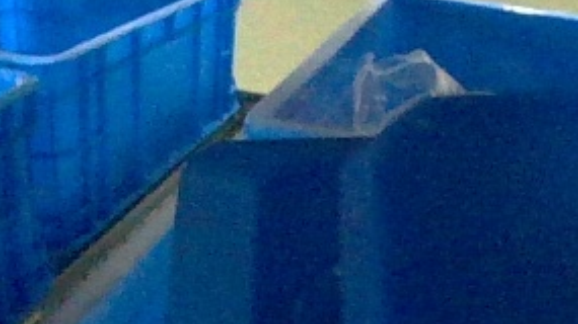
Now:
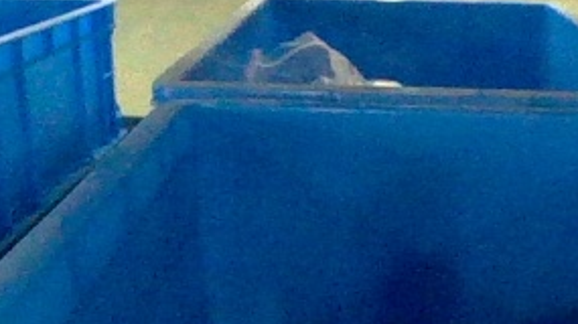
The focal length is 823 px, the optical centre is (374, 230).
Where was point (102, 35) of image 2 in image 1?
[225, 14]
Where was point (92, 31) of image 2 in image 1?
[215, 11]
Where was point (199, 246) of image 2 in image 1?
hidden
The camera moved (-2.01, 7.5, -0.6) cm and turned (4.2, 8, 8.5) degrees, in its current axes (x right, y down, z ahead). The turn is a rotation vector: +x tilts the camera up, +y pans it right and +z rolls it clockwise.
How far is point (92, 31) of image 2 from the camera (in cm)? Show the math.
In image 1: (215, 11)
Lens distortion: small
Corrected for the turn = (215, 11) rotated by (-4.2, -8, -8.5) degrees = (68, 102)
Shift in y = 102 − 31 = 71 px
Pixels from centre = 102 − 230 = -128 px
Depth = (focal length × move down − pixels from centre × move ahead) ÷ shift = (823 × 7.5 − (-128) × (-0.6)) ÷ 71 = (6172.5 − 76.8) ÷ 71 = 6095.7 ÷ 71 = 85.9 cm
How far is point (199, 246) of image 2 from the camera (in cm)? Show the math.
In image 1: hidden, so can't triangulate
Depth ≈ 50.2 cm
